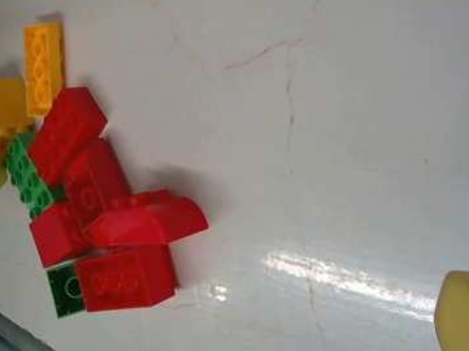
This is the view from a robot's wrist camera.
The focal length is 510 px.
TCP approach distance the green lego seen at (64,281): 6.9 in.
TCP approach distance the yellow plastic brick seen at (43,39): 10.4 in.
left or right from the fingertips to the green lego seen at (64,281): Left.
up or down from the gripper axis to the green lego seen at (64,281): Down.
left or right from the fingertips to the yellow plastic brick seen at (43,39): Left.
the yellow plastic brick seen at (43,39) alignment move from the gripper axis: Left by 3.8 in, down by 1.6 in.
